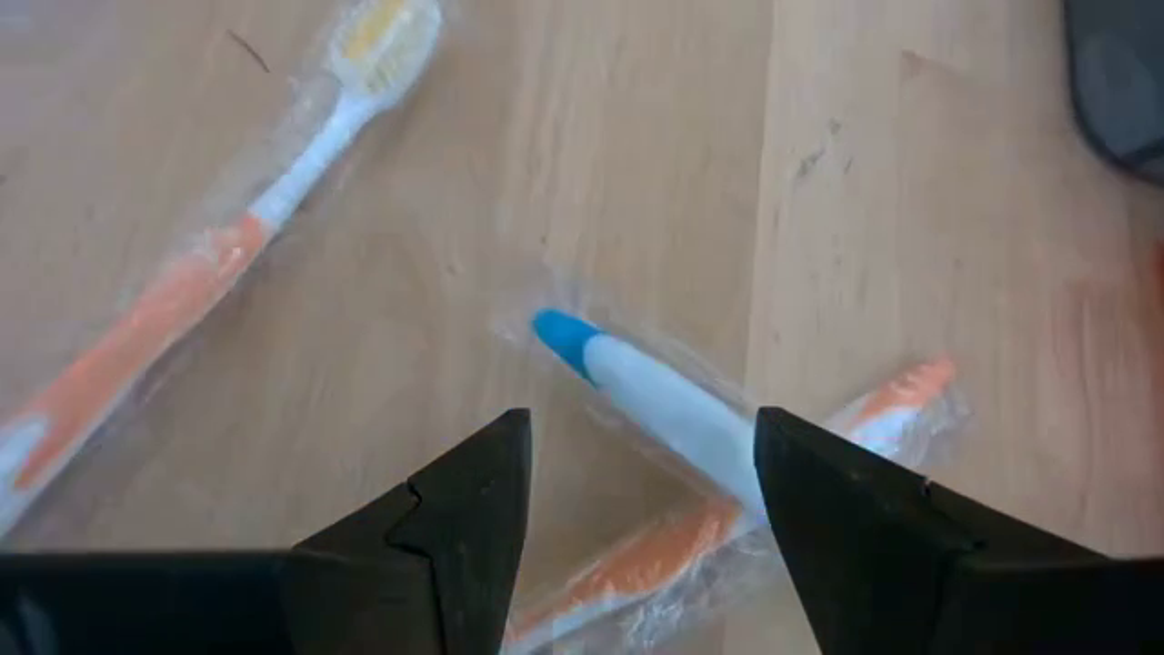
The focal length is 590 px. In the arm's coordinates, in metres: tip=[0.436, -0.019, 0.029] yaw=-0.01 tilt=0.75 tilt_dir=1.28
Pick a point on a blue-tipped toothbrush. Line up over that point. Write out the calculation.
Blue-tipped toothbrush: at (657, 401)
Where the gripper would land: (601, 451)
Gap right in the picture ≈ 0.009 m
Gap up in the picture ≈ 0.009 m
Picture right, in the arm's axes = (cos(yaw), sin(yaw)) = (cos(-0.01), sin(-0.01)) = (1.000, -0.010)
Picture up, in the arm's axes = (-sin(yaw), cos(yaw)) = (0.010, 1.000)
Move = gap right × picture right + gap up × picture up = 0.009 × (1.000, -0.010) + 0.009 × (0.010, 1.000) = (0.009, 0.009) m
New position = tip + move = (0.436, -0.019) + (0.009, 0.009) = (0.445, -0.010) m
Distance to move = √(0.009² + 0.009²) = 0.013 m
Lined up before the move (within 0.02 m)? 0.013 < 0.02, so yes
